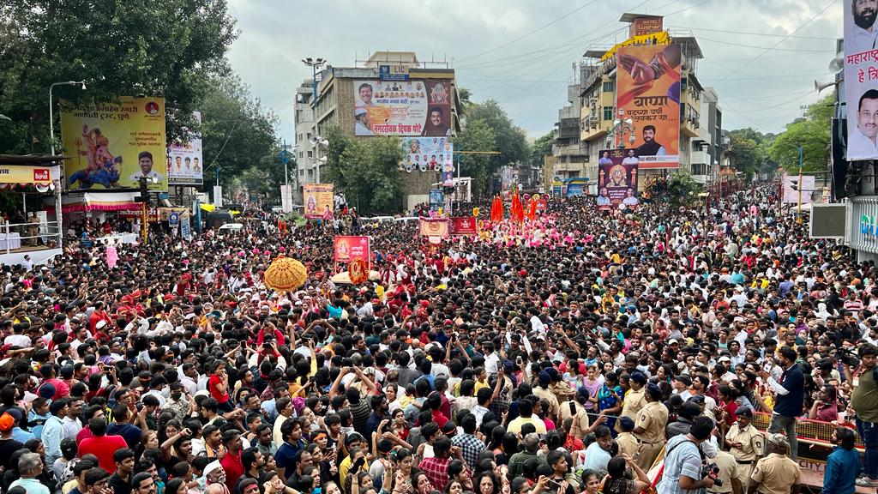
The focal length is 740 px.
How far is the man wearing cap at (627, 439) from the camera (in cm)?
614.8
